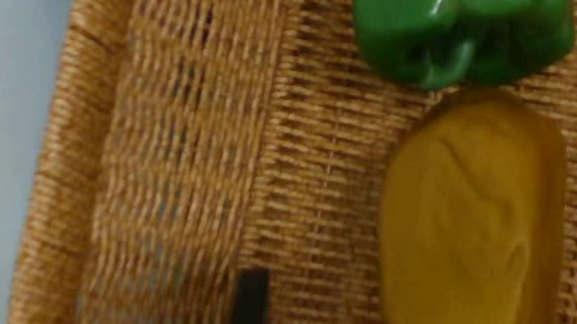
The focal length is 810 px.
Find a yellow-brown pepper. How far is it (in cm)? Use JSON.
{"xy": [473, 240], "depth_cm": 21.8}
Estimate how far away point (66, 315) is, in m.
0.256
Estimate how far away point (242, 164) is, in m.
0.294
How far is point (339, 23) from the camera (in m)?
0.298
